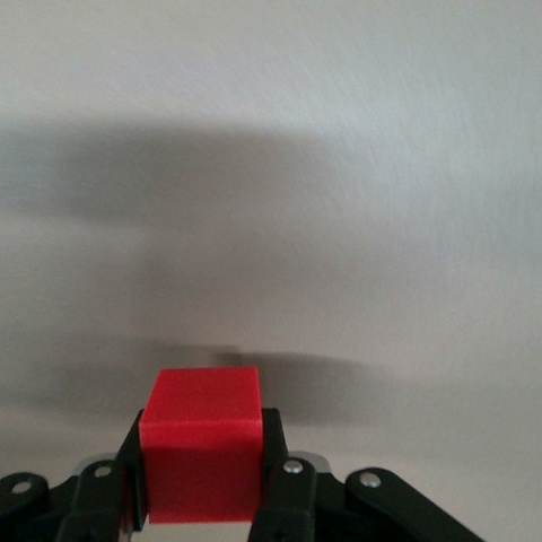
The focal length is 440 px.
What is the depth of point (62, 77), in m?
0.15
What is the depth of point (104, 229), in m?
0.16
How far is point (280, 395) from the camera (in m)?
0.18
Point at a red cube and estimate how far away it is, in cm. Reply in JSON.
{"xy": [201, 422], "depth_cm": 11.7}
